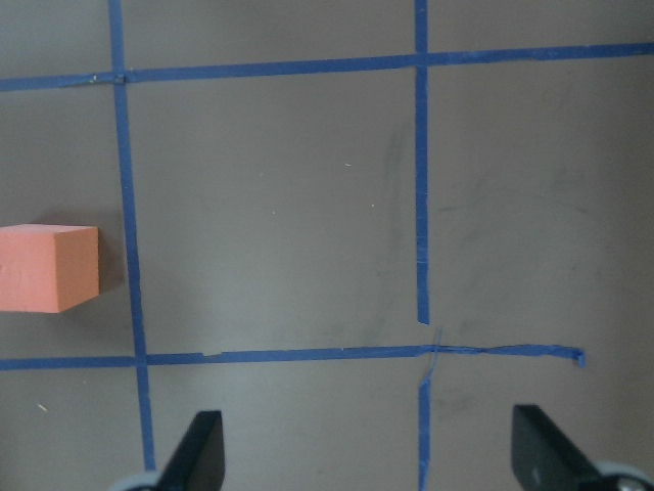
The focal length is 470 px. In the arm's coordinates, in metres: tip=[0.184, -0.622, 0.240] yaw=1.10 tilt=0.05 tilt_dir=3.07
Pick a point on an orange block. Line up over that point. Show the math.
Orange block: pixel (48, 261)
Spot straight below the gripper: (351, 299)
Offset right in the image ~ -0.218 m
Offset up in the image ~ 0.042 m
Image right, in the arm's axes = (cos(yaw), sin(yaw)) = (cos(1.10), sin(1.10)) = (0.454, 0.891)
Image up, in the arm's axes = (-sin(yaw), cos(yaw)) = (-0.891, 0.454)
Move = offset right * image right + offset up * image up = -0.218 * (0.454, 0.891) + 0.042 * (-0.891, 0.454) = (-0.136, -0.175) m
New position = tip + move = (0.184, -0.622) + (-0.136, -0.175) = (0.048, -0.797) m
Length of the move = sqrt((-0.136)**2 + (-0.175)**2) = 0.222 m
Lined up to begin with (within 0.02 m)? 0.222 >= 0.02, so no
